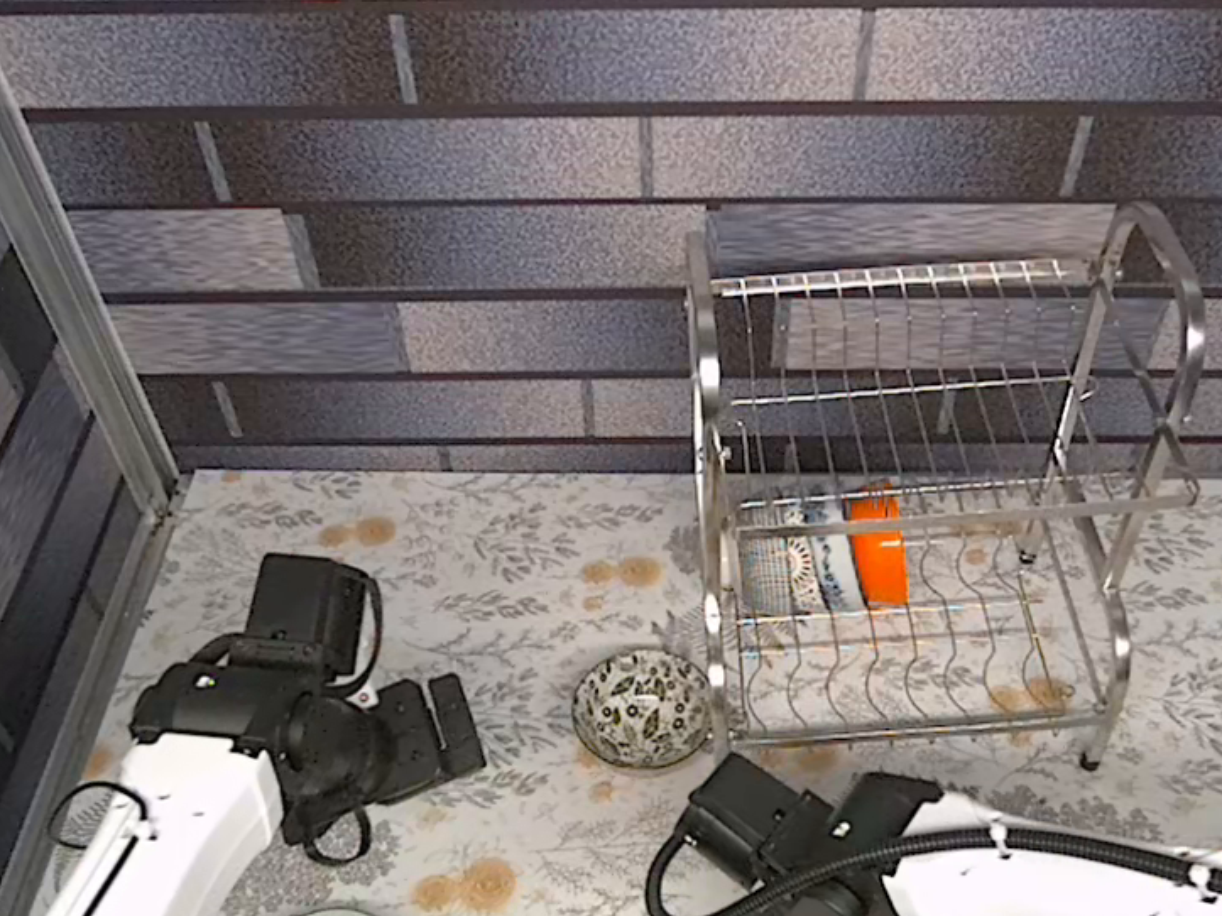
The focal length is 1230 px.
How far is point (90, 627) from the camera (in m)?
1.172
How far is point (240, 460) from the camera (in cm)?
125.6
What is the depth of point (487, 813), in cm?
100.4
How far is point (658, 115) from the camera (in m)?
0.983
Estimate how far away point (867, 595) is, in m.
1.035
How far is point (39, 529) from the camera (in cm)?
106.8
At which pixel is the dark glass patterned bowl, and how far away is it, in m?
(769, 560), 1.006 m
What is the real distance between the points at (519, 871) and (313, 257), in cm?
56.3
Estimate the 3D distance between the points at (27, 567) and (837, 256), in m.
0.751
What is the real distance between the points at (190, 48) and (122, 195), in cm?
15.5
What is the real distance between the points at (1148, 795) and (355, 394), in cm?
81.3
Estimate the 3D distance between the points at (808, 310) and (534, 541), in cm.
34.2
